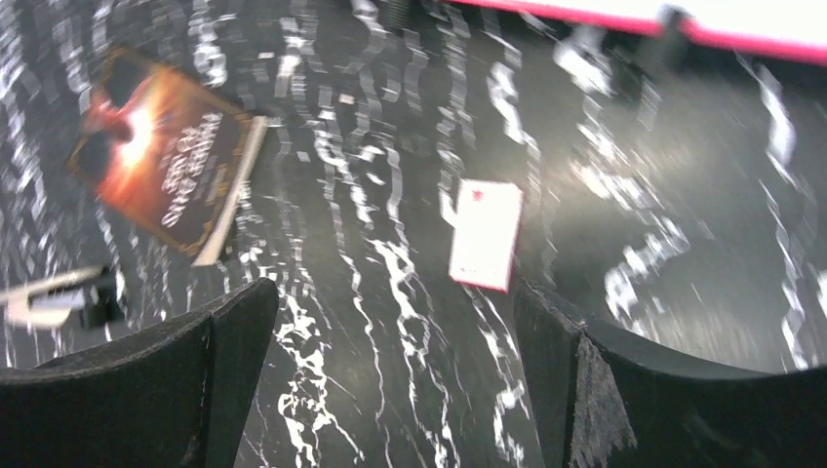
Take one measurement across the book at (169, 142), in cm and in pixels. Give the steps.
Actual span ≈ 14.4 cm
Edges: (129, 218), (200, 85)
Span in the image = sqrt((200 - 129)^2 + (218 - 85)^2) = 151 px
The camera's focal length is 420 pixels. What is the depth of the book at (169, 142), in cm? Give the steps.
Depth = focal length * actual span / span in the image = 420 * 14.4 / 151 = 40.1 cm
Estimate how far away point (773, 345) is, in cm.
24.1
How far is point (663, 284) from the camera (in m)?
0.260
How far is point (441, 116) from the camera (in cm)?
30.6
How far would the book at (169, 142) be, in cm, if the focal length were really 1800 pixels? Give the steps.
Depth = focal length * actual span / span in the image = 1800 * 14.4 / 151 = 171.7 cm
